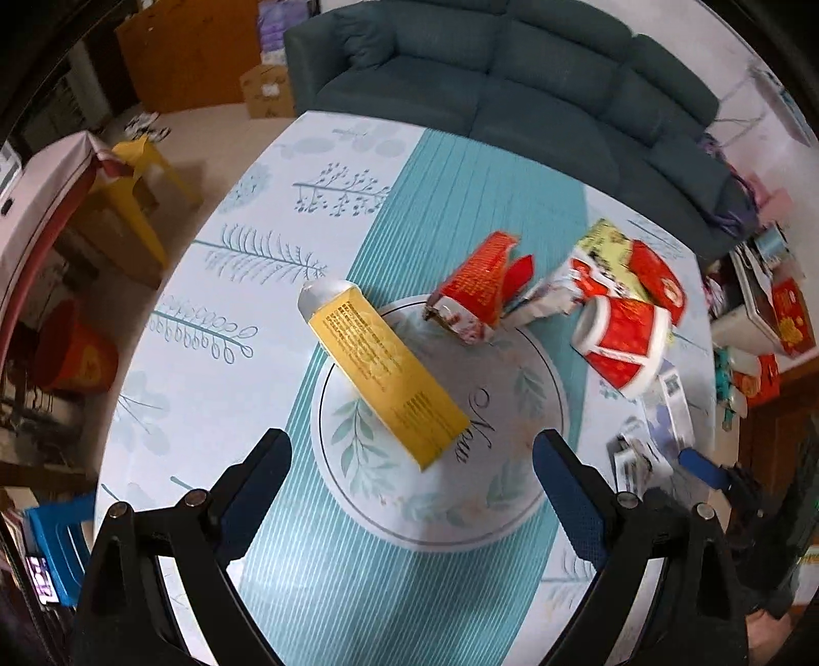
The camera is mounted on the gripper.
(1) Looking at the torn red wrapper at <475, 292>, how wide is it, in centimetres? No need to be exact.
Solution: 4 centimetres.
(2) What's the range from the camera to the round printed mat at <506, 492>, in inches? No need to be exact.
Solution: 8 inches.
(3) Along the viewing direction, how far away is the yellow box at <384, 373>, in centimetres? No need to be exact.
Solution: 18 centimetres.
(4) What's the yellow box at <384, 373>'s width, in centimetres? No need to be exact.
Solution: 4 centimetres.
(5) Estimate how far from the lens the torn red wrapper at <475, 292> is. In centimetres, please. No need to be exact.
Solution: 21 centimetres.
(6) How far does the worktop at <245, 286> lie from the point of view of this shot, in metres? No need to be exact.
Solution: 0.25 metres.
